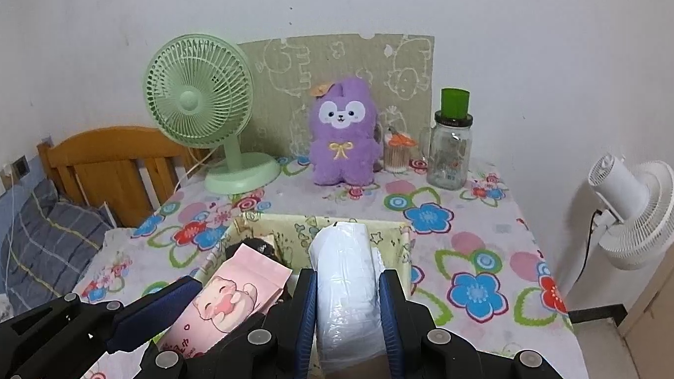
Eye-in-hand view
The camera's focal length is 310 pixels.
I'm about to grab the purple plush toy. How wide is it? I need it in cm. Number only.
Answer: 12.4
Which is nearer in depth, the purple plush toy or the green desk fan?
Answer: green desk fan
